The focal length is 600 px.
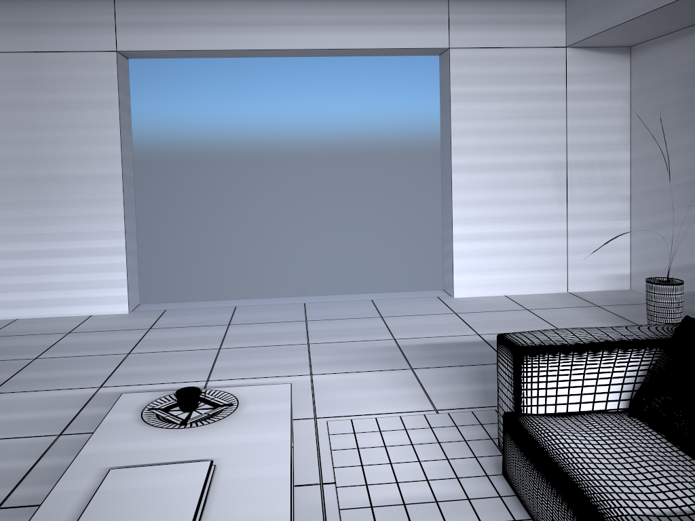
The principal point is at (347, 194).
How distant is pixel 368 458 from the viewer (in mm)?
2523

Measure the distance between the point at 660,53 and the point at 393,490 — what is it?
4305 mm

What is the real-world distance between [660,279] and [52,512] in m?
3.70

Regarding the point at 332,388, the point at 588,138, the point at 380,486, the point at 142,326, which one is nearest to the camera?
the point at 380,486

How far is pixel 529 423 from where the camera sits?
213 centimetres

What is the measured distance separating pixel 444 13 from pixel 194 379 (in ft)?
11.9

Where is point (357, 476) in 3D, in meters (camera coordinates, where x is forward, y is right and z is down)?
(2.38, 0.04, 1.12)

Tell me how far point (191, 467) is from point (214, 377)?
1.92 m

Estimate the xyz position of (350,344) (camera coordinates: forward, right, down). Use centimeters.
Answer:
(409, 2, 103)

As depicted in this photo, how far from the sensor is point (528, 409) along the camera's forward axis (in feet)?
7.29

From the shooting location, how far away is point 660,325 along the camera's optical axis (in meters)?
2.45

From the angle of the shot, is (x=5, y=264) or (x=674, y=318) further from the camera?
(x=5, y=264)

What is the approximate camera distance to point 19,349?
13.7ft

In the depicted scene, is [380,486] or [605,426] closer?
[605,426]

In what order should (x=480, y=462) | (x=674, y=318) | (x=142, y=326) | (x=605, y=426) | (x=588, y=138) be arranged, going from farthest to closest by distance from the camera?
(x=588, y=138) > (x=142, y=326) > (x=674, y=318) > (x=480, y=462) > (x=605, y=426)

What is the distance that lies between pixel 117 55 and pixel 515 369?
4200 millimetres

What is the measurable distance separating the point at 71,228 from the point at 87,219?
150 millimetres

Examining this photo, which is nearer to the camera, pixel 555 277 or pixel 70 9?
pixel 70 9

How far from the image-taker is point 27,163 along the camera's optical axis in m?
4.98

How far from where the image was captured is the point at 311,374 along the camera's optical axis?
11.6ft

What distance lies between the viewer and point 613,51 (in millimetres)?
5397

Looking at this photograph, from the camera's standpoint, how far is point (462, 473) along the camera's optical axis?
2379 mm

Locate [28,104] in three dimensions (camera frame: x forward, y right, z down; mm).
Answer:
(4953, -2644, -745)
